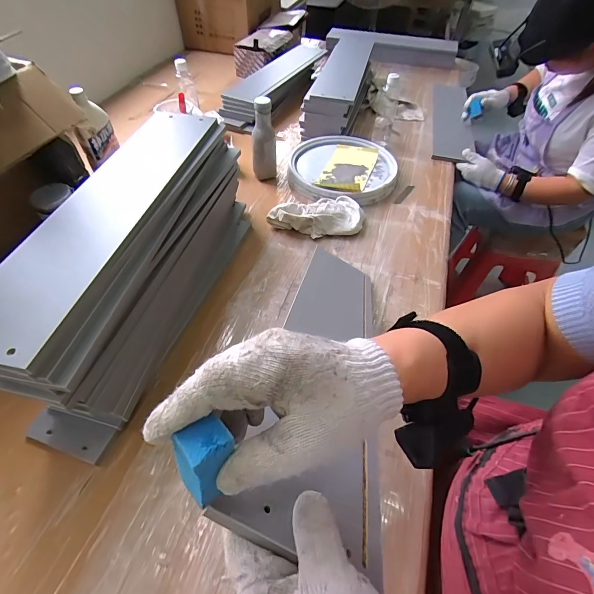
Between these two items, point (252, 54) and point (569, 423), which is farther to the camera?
point (252, 54)

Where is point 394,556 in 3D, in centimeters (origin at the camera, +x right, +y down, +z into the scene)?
(12.2, 32.6, 44.3)

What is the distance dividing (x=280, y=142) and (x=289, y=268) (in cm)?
64.2

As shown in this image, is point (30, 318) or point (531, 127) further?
point (531, 127)

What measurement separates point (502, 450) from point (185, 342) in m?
0.524

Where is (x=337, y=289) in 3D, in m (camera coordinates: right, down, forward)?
(0.087, -0.016, 0.744)

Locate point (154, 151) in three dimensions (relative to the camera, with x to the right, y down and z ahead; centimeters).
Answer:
(-29.6, -30.4, 71.5)

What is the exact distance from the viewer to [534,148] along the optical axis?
44.46 inches

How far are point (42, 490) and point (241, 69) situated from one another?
66.66 inches

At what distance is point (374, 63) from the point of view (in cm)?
167.8

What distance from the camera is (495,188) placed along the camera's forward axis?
1.083m

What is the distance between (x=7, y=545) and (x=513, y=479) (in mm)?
611

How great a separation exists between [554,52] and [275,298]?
927 millimetres

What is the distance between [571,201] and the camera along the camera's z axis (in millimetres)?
1029

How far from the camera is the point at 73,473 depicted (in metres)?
0.498

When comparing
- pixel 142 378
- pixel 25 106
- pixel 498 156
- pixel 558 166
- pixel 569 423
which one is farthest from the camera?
pixel 498 156

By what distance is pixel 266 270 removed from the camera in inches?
29.81

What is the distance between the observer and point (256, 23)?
1.768 meters

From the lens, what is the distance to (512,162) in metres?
1.258

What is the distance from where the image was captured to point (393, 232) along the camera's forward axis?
0.854 metres

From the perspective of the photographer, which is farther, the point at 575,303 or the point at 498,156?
the point at 498,156

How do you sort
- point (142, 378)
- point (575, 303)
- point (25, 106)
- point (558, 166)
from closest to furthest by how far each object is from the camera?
1. point (575, 303)
2. point (142, 378)
3. point (25, 106)
4. point (558, 166)

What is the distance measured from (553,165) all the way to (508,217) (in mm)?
193
